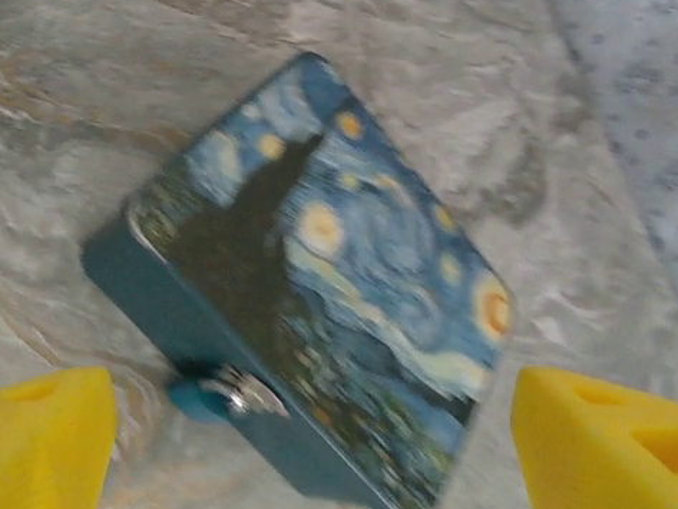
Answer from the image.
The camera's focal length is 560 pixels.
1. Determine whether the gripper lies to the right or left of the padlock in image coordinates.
Right
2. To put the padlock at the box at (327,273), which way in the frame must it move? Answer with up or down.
Up
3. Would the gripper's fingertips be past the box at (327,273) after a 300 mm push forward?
Yep
